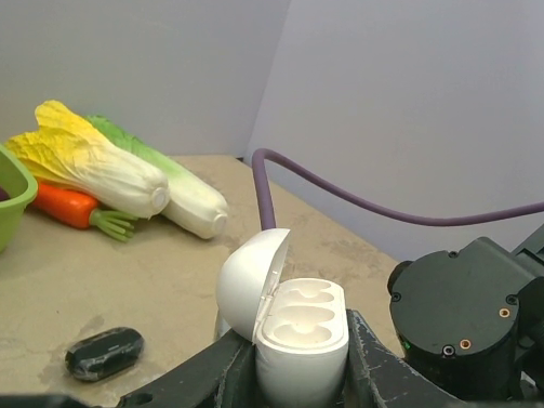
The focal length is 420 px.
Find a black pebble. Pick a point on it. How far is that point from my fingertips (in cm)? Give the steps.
Where the fingertips would meet: pixel (305, 319), depth ≈ 14.8 cm
Black pebble: pixel (104, 352), depth ≈ 35.9 cm
Ahead = object depth - fingertip depth = 35.9 - 14.8 = 21.1 cm
Right of the fingertips ≈ -18.5 cm
Down from the fingertips ≈ 6.4 cm
Straight-line distance = √(ahead² + right² + down²) = √(21.1² + (-18.5)² + 6.4²) = 28.8 cm
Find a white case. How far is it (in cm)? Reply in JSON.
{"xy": [302, 312], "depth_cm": 11.7}
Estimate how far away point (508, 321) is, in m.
0.17
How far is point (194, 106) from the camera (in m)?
0.83
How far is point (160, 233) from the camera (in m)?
0.59
